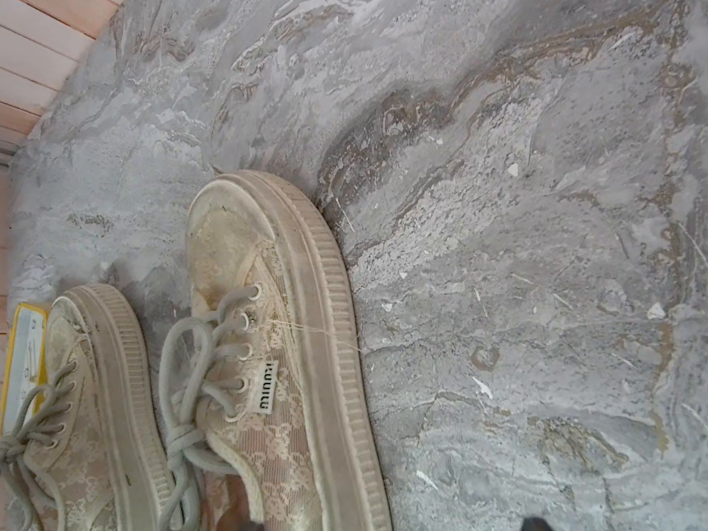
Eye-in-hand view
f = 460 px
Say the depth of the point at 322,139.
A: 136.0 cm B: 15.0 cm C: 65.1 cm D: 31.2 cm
D
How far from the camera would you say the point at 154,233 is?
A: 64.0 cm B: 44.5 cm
B
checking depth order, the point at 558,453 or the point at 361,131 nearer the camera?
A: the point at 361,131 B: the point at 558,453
B
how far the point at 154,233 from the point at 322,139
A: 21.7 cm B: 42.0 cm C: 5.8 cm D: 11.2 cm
A
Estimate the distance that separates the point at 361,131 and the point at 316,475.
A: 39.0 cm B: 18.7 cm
B
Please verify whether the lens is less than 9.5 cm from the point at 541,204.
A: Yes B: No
B
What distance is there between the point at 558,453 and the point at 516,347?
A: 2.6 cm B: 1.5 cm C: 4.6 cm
C
